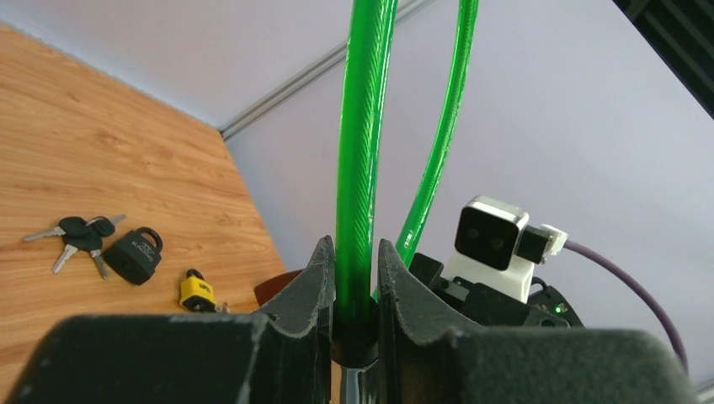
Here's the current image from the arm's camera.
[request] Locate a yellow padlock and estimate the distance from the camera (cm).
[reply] [196, 292], 48.8cm
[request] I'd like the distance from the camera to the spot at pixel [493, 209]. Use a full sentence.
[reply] The depth of the spot at pixel [493, 209] is 24.7cm.
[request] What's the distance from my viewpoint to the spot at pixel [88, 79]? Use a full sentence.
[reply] The distance between the lens and the spot at pixel [88, 79] is 57.1cm.
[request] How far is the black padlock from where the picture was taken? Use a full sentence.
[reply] From the viewpoint of this photo, the black padlock is 42.6cm away.
